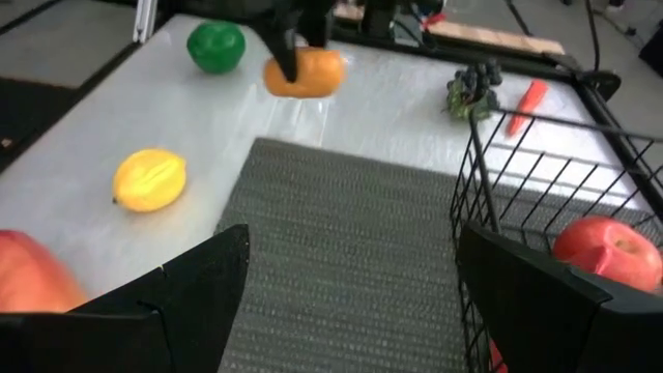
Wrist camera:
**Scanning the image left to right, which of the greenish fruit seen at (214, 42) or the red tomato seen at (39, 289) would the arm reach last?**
The greenish fruit.

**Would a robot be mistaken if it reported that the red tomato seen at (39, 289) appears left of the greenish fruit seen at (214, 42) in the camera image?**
No.

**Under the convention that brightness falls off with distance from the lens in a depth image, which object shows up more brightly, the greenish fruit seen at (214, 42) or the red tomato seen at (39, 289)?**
The red tomato.

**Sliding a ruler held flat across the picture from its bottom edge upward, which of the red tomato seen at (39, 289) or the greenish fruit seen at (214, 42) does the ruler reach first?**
The red tomato.

